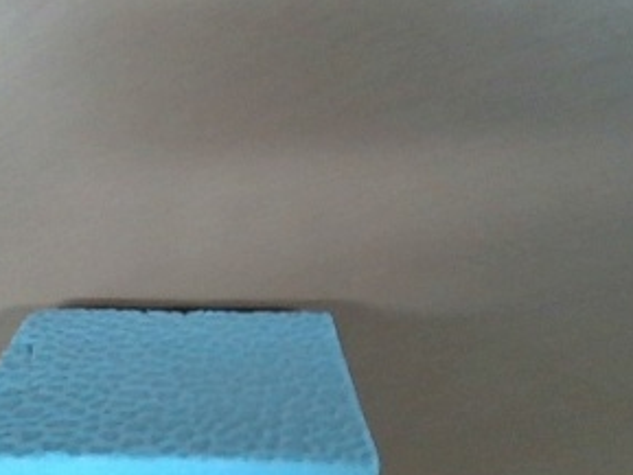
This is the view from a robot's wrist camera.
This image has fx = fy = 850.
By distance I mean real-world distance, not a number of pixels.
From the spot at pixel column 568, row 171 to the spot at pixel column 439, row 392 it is 5 centimeters.
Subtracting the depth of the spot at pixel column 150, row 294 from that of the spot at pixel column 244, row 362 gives -3 centimeters.
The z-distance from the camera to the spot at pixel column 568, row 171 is 18 centimeters.
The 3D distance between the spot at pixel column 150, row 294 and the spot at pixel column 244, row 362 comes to 4 centimeters.
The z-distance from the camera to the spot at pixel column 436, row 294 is 18 centimeters.
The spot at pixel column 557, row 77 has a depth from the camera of 17 centimeters.
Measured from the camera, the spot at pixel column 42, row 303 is 17 centimeters away.
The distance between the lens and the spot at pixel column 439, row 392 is 18 centimeters.
